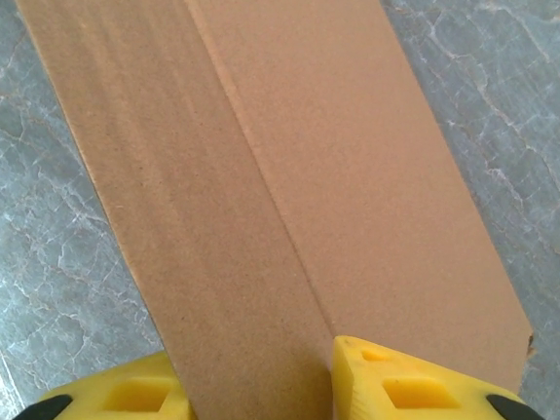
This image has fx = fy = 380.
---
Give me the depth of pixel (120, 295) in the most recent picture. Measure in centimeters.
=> It's roughly 22.8 cm from the lens.
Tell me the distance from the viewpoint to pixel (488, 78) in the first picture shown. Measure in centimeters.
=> Somewhere near 30.2 cm.
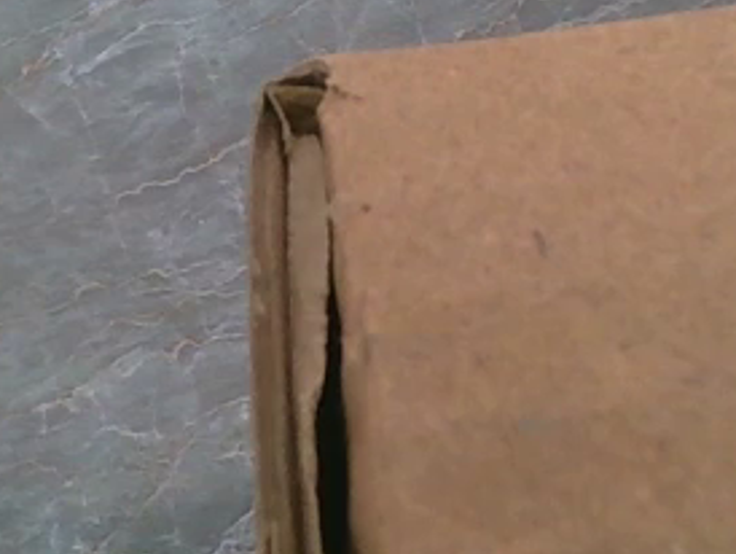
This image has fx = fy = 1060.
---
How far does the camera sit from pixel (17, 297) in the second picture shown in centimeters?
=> 23.6 cm, roughly.
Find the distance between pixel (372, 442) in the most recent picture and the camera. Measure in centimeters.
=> The camera is 6.1 cm from pixel (372, 442) in the most recent picture.
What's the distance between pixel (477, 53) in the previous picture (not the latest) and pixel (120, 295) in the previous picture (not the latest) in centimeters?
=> My estimate is 31.8 cm.
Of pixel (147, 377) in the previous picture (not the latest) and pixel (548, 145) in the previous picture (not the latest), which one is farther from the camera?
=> Pixel (548, 145) in the previous picture (not the latest) is the farther one.
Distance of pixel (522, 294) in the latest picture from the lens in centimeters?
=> Maybe 6.6 cm.
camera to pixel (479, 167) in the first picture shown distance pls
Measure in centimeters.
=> Roughly 29.0 cm.
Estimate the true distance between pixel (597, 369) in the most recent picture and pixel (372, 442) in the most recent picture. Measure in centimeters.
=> 1.4 cm
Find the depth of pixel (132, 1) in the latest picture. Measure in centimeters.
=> Around 26.9 cm.
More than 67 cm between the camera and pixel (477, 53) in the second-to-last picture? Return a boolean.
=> false
